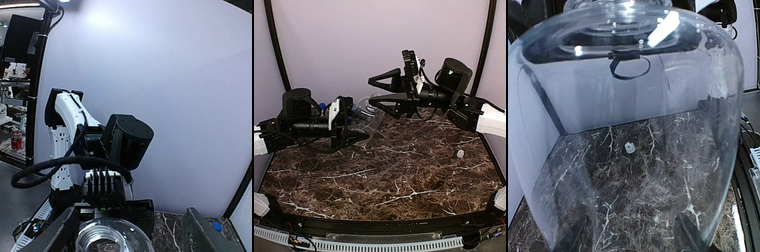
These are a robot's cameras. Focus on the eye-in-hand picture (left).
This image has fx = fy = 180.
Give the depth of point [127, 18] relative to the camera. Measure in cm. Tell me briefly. Approximately 57.7 cm.
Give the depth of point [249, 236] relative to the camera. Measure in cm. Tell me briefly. Approximately 54.3 cm.
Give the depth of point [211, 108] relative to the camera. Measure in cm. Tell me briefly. Approximately 64.4 cm.
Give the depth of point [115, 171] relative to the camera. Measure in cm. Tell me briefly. Approximately 15.4 cm.
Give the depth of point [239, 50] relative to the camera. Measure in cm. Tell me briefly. Approximately 57.5 cm.
